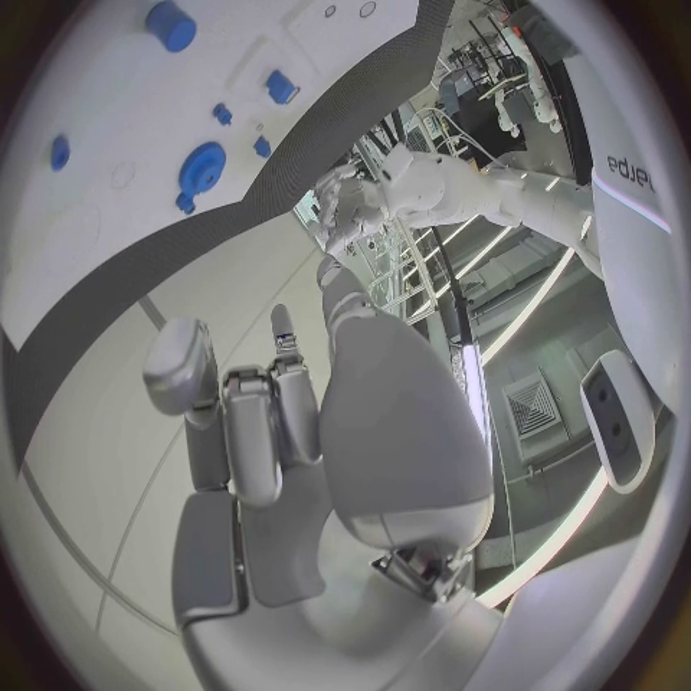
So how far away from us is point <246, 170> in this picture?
25.0 centimetres.
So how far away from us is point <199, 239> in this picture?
30.3 centimetres.
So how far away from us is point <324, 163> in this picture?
50.7 centimetres.
